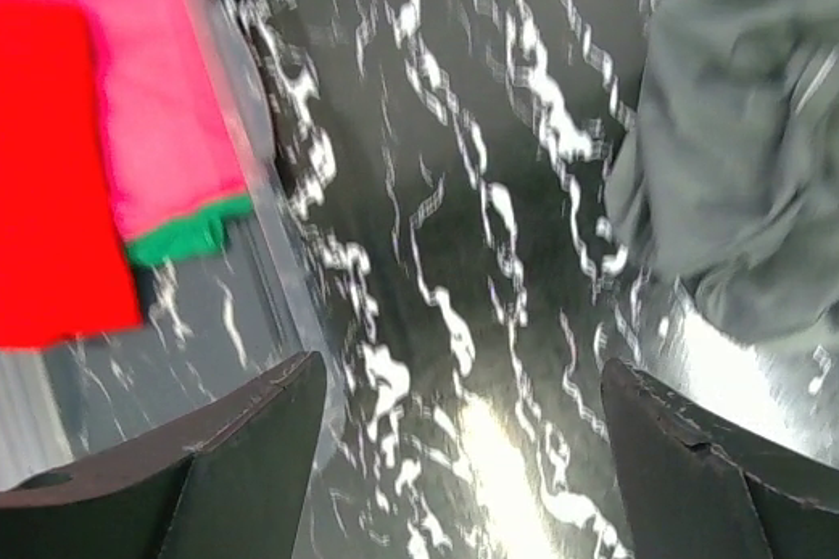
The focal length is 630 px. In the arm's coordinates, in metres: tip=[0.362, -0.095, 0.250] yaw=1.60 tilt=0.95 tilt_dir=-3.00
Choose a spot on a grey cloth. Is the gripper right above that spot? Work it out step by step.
Grey cloth: at (796, 174)
Where the gripper would land: (531, 354)
Gap right in the image ≈ 0.139 m
Gap up in the image ≈ 0.094 m
Image right, in the arm's axes = (cos(yaw), sin(yaw)) = (cos(1.60), sin(1.60)) = (-0.029, 1.000)
Image up, in the arm's axes = (-sin(yaw), cos(yaw)) = (-1.000, -0.029)
Move = gap right × image right + gap up × image up = 0.139 × (-0.029, 1.000) + 0.094 × (-1.000, -0.029) = (-0.098, 0.136) m
New position = tip + move = (0.362, -0.095) + (-0.098, 0.136) = (0.264, 0.041) m
Distance to move = √((-0.098)² + 0.136²) = 0.168 m
Lined up (within 0.02 m)? 0.168 ≥ 0.02, so no
